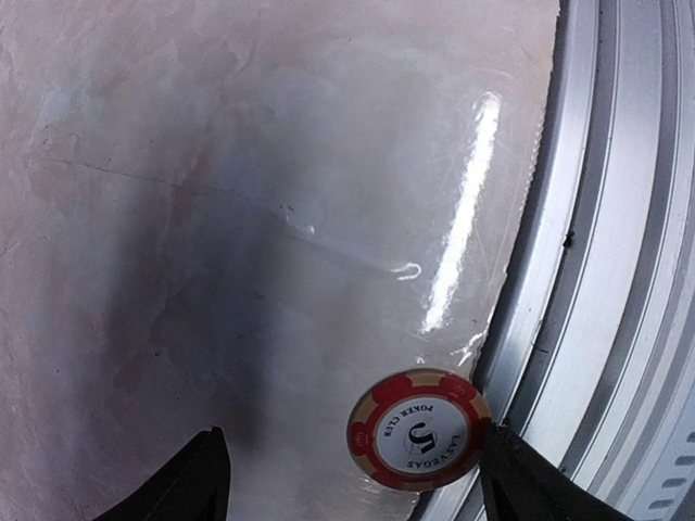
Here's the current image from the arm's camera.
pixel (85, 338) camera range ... 10.0 centimeters
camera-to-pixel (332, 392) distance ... 10.0 centimeters
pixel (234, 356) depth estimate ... 9.9 centimeters
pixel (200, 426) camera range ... 10.2 centimeters
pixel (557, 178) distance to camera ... 9.4 centimeters
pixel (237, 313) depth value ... 9.8 centimeters
